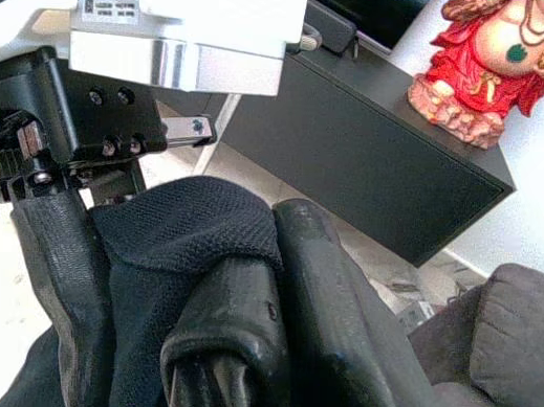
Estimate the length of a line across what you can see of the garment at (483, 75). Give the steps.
Physical size ≈ 25.4 cm
Edges: (440, 33), (513, 104)
Apparent size = sqrt((513 - 440)^2 + (104 - 33)^2) = 102 px
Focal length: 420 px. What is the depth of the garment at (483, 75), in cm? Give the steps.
Depth = focal length * physical size / apparent size = 420 * 25.4 / 102 = 104.6 cm
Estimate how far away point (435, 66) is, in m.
1.07
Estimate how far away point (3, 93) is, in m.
0.11
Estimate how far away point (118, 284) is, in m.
0.10
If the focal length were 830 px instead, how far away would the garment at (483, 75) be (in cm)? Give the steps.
Depth = focal length * physical size / apparent size = 830 * 25.4 / 102 = 206.7 cm
